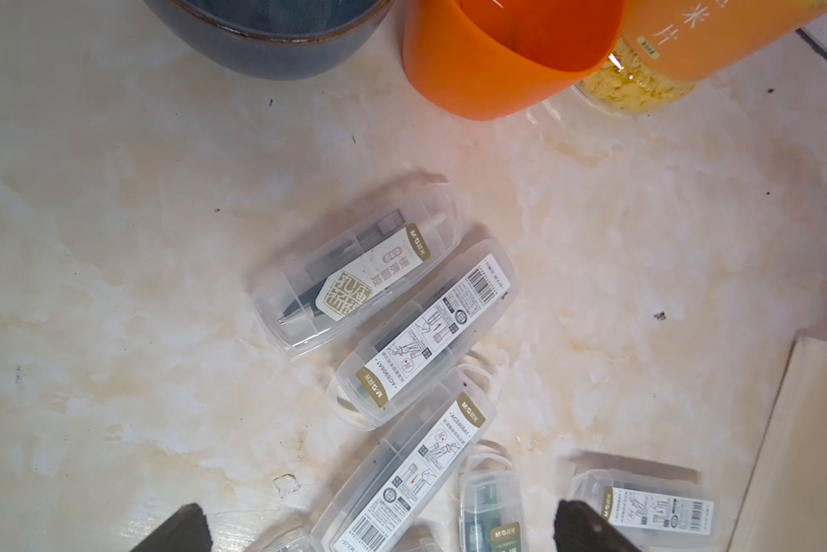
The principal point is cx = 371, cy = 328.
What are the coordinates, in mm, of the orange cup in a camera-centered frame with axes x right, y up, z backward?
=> (51, 114, -170)
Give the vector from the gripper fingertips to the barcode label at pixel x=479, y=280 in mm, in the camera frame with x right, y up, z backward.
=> (62, 73, -134)
